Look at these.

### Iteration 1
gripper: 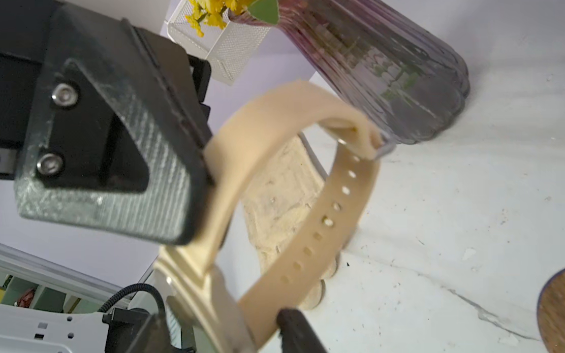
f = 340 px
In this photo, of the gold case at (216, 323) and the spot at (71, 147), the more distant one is the spot at (71, 147).
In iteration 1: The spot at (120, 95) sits 7.9 centimetres from the camera.

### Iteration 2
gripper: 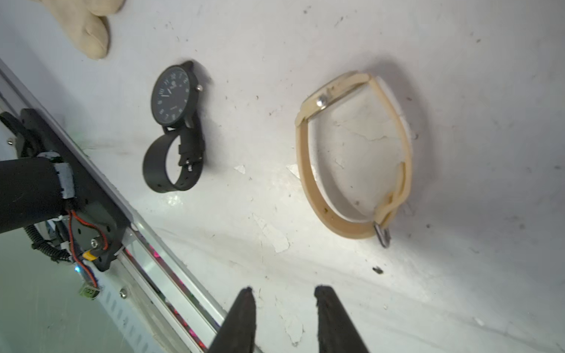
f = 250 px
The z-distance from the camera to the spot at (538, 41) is 9.4 centimetres.
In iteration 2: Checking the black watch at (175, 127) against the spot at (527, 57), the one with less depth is the spot at (527, 57).
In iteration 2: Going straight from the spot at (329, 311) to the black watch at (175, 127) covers 14.1 centimetres.
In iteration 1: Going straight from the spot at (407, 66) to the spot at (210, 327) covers 29.6 centimetres.
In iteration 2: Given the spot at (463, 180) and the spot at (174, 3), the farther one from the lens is the spot at (174, 3).
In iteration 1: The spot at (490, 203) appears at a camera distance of 29.7 centimetres.
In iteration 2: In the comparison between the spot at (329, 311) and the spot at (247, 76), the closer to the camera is the spot at (329, 311).
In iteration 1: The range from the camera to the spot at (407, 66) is 31.4 centimetres.
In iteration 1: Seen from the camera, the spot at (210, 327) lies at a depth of 7.2 centimetres.
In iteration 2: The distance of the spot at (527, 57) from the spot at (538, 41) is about 0.6 centimetres.
